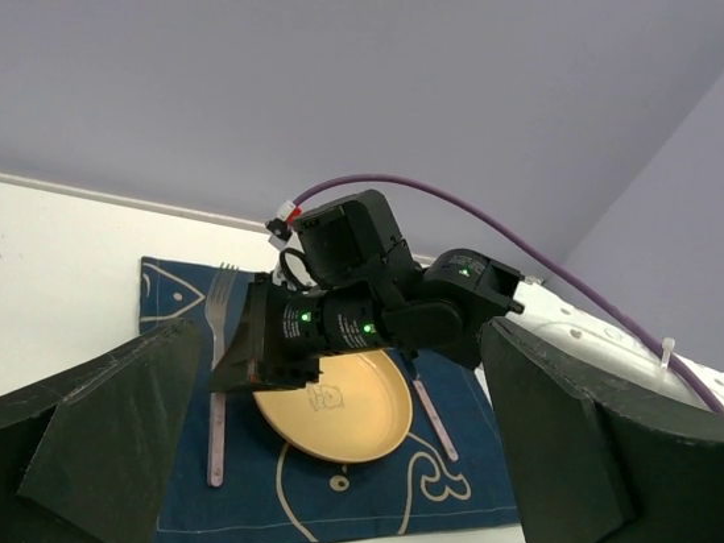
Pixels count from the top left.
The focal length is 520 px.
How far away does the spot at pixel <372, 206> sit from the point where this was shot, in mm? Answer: Looks like 370 millimeters.
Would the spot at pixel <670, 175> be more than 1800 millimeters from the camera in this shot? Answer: no
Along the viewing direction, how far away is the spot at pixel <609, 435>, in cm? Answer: I'd say 7.7 centimeters.
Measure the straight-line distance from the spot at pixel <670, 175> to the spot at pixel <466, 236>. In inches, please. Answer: That's roughly 14.8 inches.
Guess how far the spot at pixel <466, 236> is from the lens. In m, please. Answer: Somewhere near 0.974 meters.
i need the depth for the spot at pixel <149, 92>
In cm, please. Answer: About 65.1 centimeters from the camera.
